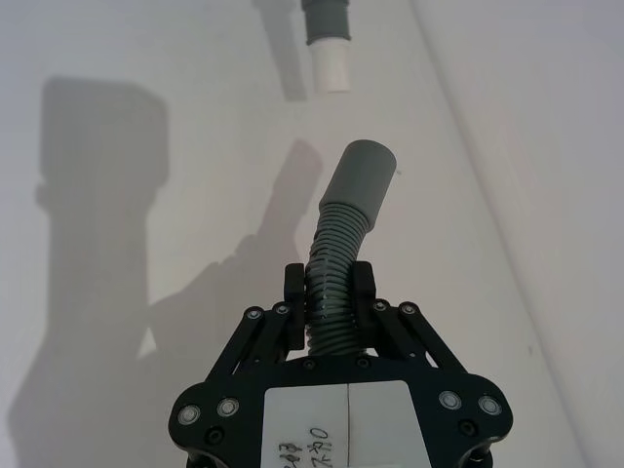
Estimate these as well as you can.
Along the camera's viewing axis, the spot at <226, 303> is 21.9 cm out.
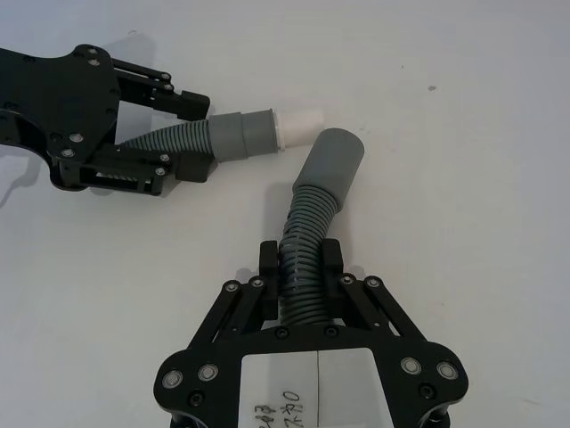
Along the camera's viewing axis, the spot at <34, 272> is 18.8 cm out.
